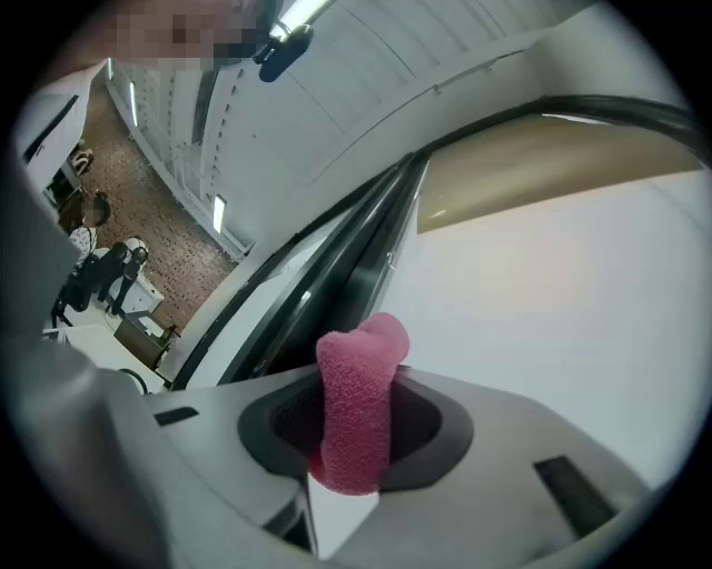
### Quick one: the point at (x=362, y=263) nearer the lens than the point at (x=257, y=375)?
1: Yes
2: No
2

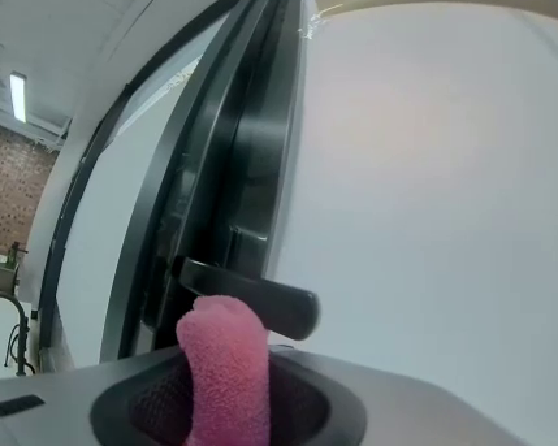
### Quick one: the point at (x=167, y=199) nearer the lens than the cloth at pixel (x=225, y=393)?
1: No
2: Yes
1

